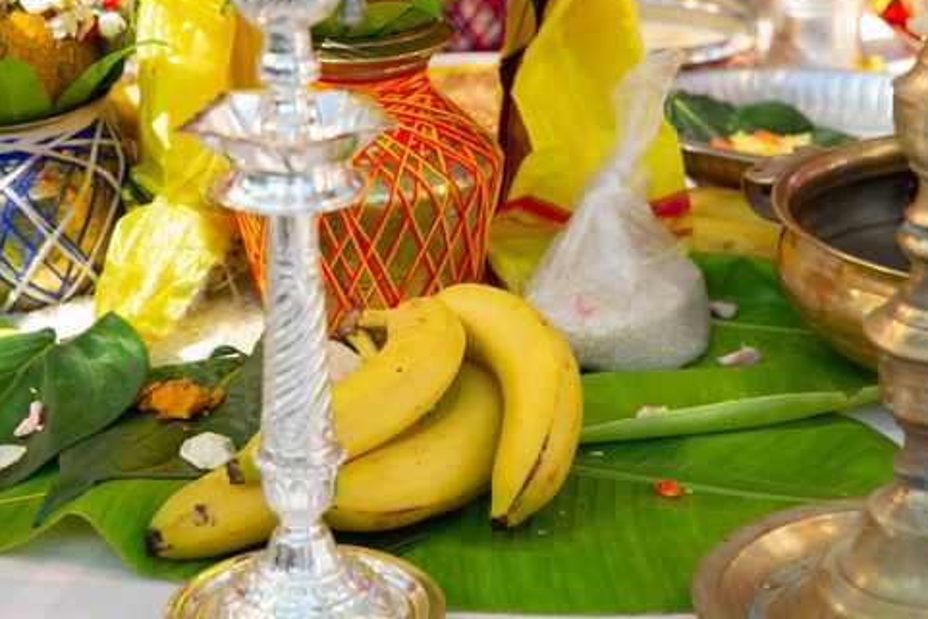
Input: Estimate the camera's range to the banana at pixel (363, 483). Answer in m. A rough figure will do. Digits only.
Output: 1.4
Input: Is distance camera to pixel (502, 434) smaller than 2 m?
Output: Yes.
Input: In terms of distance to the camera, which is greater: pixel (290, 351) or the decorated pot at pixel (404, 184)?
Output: decorated pot at pixel (404, 184)
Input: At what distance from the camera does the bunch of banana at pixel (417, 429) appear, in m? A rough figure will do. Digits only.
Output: 1.4
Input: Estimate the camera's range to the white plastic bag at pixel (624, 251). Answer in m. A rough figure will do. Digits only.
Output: 1.6
